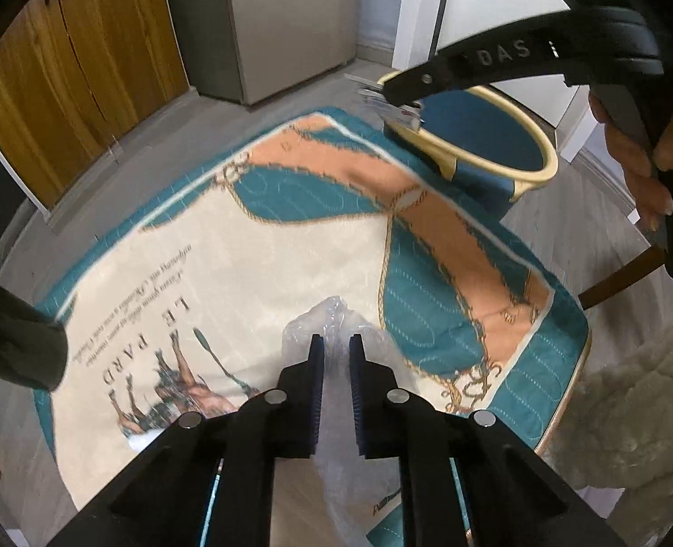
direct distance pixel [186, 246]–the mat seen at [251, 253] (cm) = 6.4
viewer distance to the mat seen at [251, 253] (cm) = 21.8
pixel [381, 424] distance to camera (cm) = 7.0
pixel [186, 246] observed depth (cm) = 21.9
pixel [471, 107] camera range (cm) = 36.1
